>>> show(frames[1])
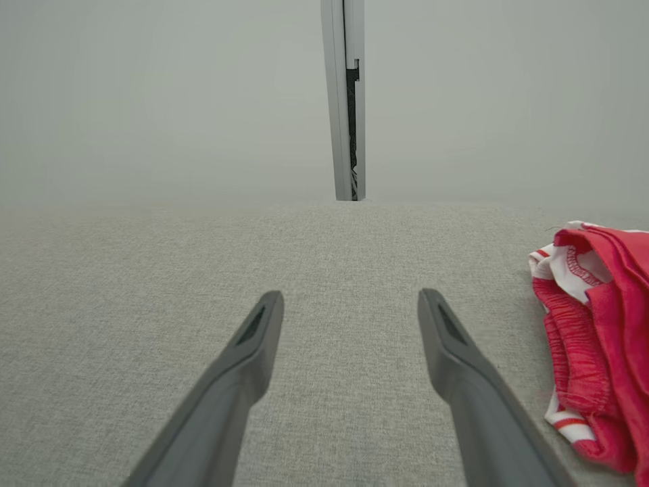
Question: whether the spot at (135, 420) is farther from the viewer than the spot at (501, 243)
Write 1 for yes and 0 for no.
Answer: 0

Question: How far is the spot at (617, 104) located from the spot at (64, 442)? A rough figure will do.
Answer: Around 83 centimetres

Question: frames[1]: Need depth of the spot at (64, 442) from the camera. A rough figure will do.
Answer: Around 18 centimetres

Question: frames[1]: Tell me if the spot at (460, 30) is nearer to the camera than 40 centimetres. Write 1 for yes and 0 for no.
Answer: 0

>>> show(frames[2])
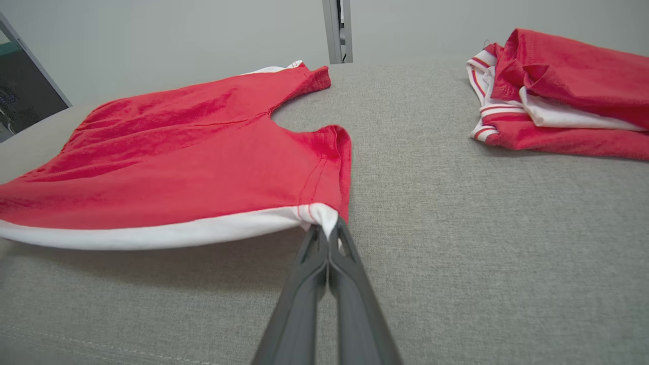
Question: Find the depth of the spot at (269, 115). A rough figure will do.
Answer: Around 27 centimetres

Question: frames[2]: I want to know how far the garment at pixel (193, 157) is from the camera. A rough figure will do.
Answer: Around 22 centimetres

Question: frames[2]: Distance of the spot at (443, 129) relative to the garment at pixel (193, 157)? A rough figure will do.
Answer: Around 22 centimetres

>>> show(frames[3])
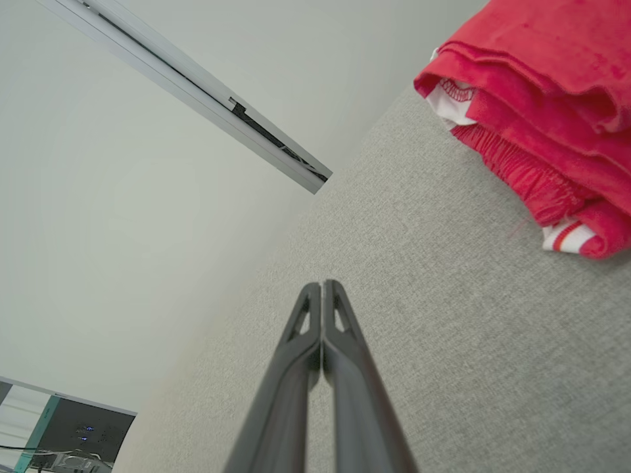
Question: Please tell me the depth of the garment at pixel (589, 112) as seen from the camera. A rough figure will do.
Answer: Around 11 centimetres

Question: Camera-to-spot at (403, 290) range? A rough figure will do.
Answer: Around 20 centimetres

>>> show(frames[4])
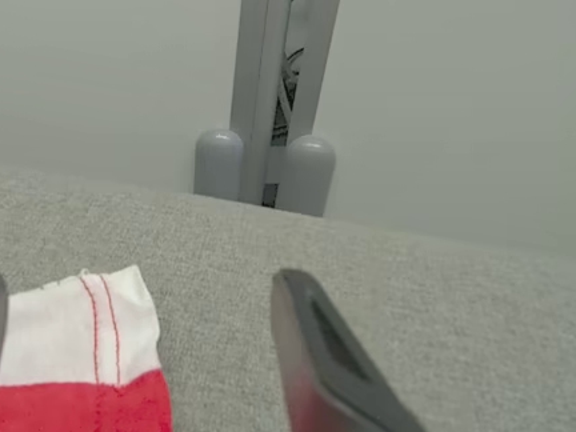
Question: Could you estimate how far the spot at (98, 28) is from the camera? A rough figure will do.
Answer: Around 49 centimetres

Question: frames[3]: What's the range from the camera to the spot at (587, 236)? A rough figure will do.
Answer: Around 12 centimetres

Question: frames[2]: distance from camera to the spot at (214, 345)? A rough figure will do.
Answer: Around 13 centimetres

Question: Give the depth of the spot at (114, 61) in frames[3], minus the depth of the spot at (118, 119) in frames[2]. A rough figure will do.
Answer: 29 centimetres

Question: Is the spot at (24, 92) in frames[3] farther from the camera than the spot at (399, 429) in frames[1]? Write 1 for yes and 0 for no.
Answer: 1

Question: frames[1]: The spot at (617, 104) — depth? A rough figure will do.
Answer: Around 55 centimetres

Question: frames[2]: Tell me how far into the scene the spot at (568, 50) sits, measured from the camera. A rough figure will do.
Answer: Around 22 centimetres

